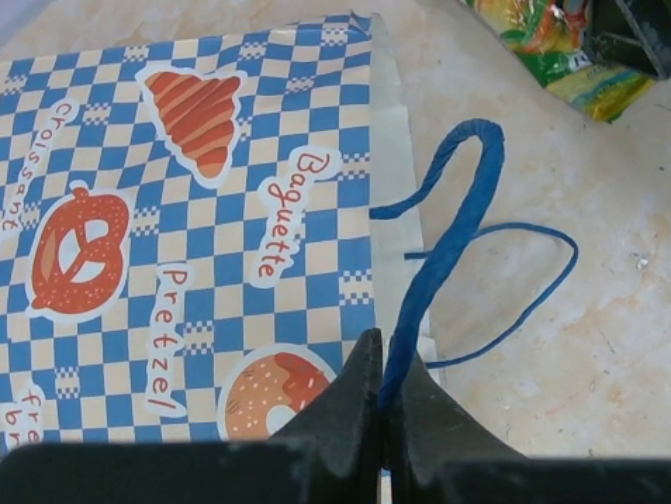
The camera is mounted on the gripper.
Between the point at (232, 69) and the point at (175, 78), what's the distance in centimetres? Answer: 2.8 cm
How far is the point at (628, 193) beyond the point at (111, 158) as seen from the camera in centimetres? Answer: 9.2 cm
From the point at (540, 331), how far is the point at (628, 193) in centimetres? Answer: 10.7 cm
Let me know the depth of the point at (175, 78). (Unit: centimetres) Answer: 26.8 cm
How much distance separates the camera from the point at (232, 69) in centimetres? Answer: 26.4 cm
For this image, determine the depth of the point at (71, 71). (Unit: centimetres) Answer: 27.8 cm
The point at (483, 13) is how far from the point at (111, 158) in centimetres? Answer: 25.4 cm
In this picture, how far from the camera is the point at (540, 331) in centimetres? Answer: 34.9 cm
